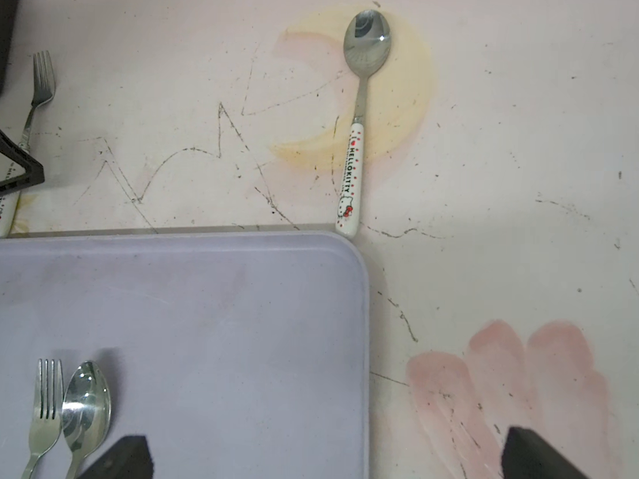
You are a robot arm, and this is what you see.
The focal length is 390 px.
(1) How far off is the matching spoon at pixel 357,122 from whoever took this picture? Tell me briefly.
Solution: Its depth is about 0.281 metres.
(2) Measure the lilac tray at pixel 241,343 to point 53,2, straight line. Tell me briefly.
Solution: Roughly 0.425 metres.
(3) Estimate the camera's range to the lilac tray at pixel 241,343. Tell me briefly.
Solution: 0.252 metres or so.
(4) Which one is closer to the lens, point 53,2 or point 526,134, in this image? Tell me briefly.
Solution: Point 526,134 sits closer.
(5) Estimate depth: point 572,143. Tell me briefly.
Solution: 0.253 metres or so.
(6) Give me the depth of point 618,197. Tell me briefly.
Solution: About 0.236 metres.
